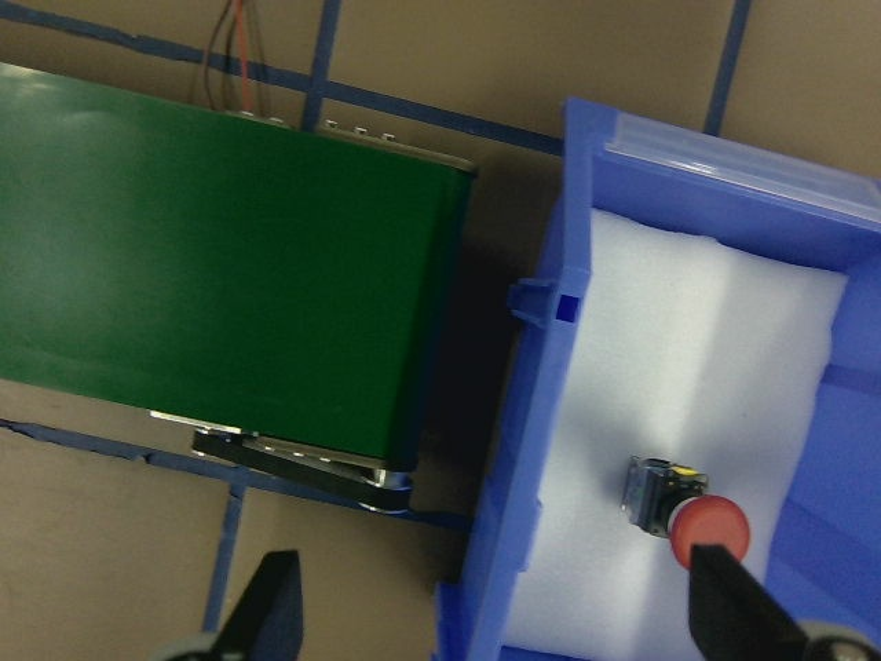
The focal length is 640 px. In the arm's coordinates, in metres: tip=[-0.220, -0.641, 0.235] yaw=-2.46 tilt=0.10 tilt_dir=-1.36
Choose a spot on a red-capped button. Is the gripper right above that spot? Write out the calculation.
Red-capped button: pixel (708, 519)
Going straight down, the gripper lands at: (447, 415)
Offset right in the image ≈ 0.118 m
Offset up in the image ≈ -0.038 m
Image right, in the arm's axes = (cos(yaw), sin(yaw)) = (cos(-2.46), sin(-2.46)) = (-0.777, -0.630)
Image up, in the arm's axes = (-sin(yaw), cos(yaw)) = (0.630, -0.777)
Move = offset right · image right + offset up · image up = 0.118 · (-0.777, -0.630) + (-0.038) · (0.630, -0.777) = (-0.116, -0.045) m
New position = tip + move = (-0.220, -0.641) + (-0.116, -0.045) = (-0.336, -0.686) m
Length of the move = √((-0.116)² + (-0.045)²) = 0.124 m
Lined up (within 0.02 m)? 0.124 ≥ 0.02, so no
